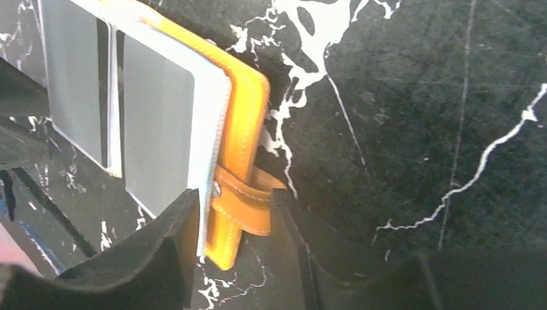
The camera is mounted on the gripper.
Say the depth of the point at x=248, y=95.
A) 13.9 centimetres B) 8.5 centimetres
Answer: A
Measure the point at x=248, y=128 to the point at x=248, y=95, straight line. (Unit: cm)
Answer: 1.2 centimetres.
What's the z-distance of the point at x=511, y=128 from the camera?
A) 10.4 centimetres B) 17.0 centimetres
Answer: A
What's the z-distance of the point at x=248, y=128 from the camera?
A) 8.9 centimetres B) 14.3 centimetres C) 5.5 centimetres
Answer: B
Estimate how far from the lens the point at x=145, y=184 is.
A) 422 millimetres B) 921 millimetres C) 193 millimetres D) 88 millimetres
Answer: C
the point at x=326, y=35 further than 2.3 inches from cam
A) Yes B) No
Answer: A
